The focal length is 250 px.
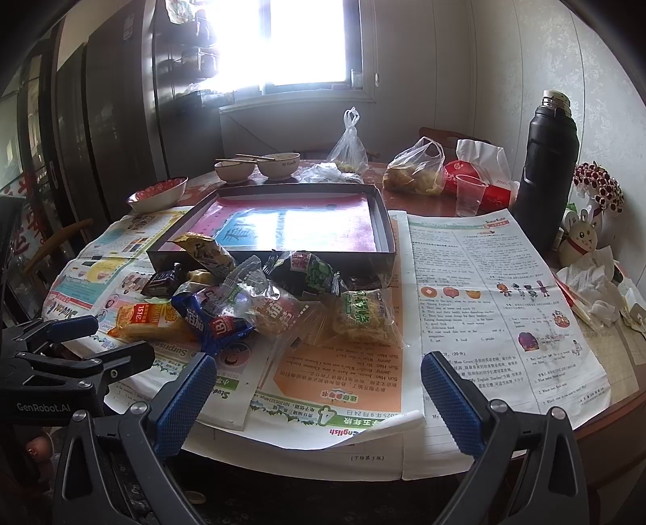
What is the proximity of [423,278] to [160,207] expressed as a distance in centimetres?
55.6

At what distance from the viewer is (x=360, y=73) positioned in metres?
1.011

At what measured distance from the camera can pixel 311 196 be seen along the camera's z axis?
1.406 ft

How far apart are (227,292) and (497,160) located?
1.855 feet

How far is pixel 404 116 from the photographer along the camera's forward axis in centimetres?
111.0

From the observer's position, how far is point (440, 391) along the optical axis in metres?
0.088

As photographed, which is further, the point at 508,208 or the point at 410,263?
the point at 508,208

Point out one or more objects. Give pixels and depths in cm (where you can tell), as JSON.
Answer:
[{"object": "shallow dark box", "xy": [384, 226]}, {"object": "clear cup", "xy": [468, 194]}, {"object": "blue packet", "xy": [210, 323], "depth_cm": 18.1}, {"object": "black flask", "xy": [547, 170]}, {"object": "orange packet", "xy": [145, 319], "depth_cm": 19.3}, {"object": "green packet", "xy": [361, 317], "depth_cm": 18.8}]

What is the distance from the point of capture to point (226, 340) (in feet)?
0.611

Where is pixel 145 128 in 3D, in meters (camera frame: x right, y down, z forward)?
(-0.698, -0.618, 0.660)

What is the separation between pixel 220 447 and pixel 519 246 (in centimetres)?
45.5

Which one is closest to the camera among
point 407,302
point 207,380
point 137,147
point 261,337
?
point 207,380

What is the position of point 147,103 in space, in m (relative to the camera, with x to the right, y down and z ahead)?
(-0.693, -0.719, 0.608)

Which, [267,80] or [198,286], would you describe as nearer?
[198,286]

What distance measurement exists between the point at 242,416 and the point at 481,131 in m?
1.576

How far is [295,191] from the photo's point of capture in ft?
1.405

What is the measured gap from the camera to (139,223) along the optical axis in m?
0.438

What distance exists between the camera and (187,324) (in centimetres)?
19.7
